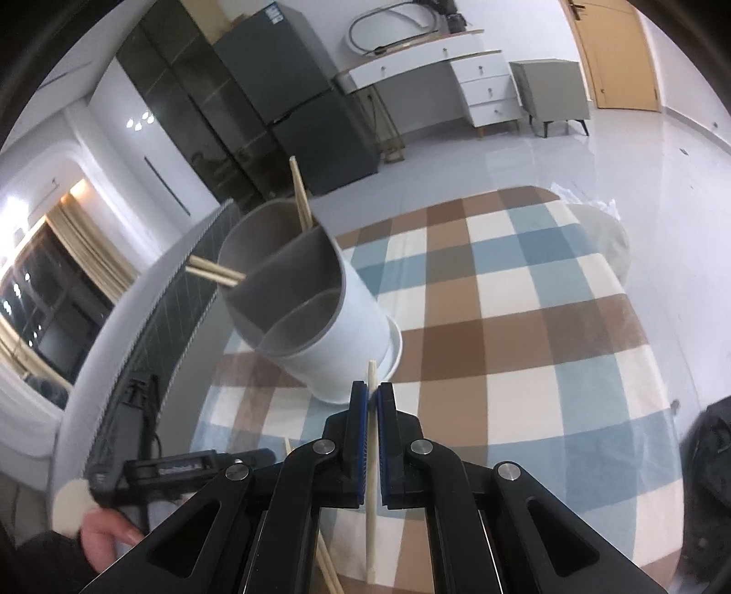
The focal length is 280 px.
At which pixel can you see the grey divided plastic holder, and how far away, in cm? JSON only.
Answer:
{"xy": [320, 315], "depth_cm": 21.9}

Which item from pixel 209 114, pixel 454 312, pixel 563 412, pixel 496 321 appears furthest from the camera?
pixel 209 114

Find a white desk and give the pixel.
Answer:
[415,58]

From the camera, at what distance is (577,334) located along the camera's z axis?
210mm

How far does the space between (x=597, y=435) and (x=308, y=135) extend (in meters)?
1.890

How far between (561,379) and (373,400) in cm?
17.9

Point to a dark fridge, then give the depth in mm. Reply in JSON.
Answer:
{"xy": [293, 96], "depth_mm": 1246}

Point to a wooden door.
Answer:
(612, 50)

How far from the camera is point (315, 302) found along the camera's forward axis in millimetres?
216

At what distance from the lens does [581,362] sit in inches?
7.65

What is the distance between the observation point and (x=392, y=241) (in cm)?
43.0

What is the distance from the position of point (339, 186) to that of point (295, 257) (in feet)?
5.766

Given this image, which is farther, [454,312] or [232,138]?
[232,138]

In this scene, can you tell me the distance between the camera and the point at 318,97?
126.0 cm

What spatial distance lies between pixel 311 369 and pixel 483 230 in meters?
0.289

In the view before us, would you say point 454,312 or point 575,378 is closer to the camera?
point 575,378

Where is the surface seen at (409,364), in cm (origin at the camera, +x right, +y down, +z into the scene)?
(3.6, 4.7, 27.8)

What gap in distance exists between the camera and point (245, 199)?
6.488ft

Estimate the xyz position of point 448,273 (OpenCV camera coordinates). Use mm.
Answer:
(92, -53, 332)

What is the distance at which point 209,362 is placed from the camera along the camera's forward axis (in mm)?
823

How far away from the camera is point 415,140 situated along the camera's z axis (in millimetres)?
1831
